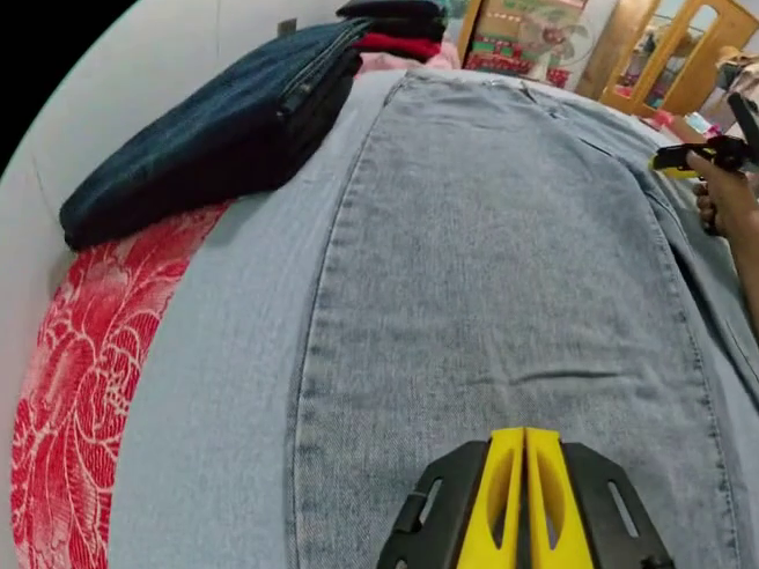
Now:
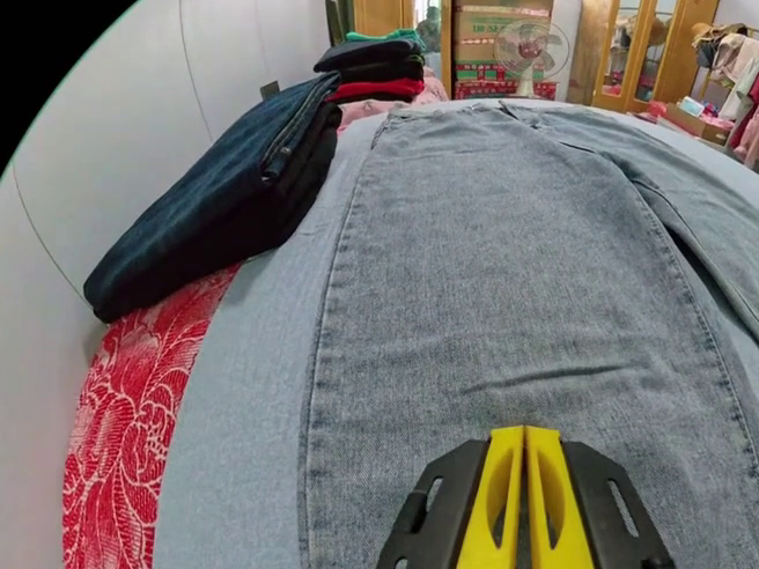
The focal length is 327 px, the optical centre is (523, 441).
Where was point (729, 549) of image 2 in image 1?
[698, 554]
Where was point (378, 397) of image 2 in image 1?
[379, 372]
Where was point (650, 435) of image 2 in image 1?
[642, 443]
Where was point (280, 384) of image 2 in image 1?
[266, 343]
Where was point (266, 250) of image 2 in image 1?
[260, 192]
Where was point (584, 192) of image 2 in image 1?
[597, 194]
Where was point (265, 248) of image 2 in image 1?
[259, 189]
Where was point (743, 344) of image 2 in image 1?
[724, 368]
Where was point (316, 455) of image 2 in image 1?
[307, 428]
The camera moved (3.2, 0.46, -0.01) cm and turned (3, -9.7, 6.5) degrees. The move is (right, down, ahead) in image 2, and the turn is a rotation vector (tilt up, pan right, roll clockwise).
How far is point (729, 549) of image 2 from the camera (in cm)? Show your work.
In image 1: (698, 554)
Lens distortion: too large to triangulate
Estimated depth ≈ 15.9 cm
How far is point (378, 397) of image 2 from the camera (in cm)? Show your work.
In image 1: (379, 372)
Lens distortion: too large to triangulate
Estimated depth ≈ 17.9 cm
